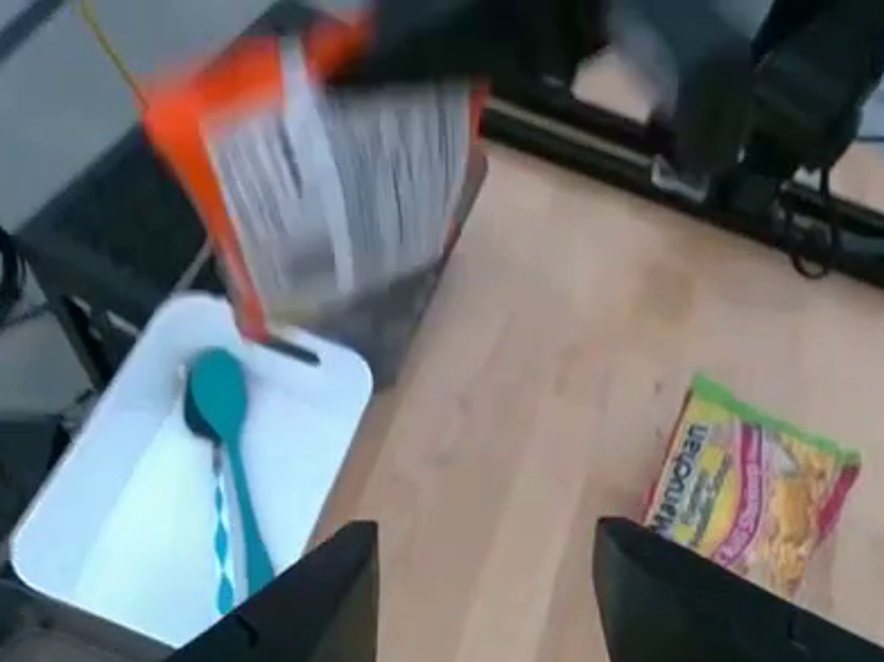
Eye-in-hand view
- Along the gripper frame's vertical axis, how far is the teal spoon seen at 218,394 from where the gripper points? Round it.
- 10 centimeters down
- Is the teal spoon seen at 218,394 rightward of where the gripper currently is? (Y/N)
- N
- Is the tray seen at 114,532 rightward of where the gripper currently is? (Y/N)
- N
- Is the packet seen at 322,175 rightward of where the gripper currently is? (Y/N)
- N
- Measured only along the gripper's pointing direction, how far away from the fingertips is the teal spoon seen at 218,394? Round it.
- approx. 36 centimeters
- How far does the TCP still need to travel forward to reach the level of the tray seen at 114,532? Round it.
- approx. 30 centimeters
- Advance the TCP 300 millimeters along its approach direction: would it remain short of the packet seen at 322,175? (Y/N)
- N
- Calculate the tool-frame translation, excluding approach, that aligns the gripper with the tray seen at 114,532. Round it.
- 20 centimeters left and 17 centimeters down
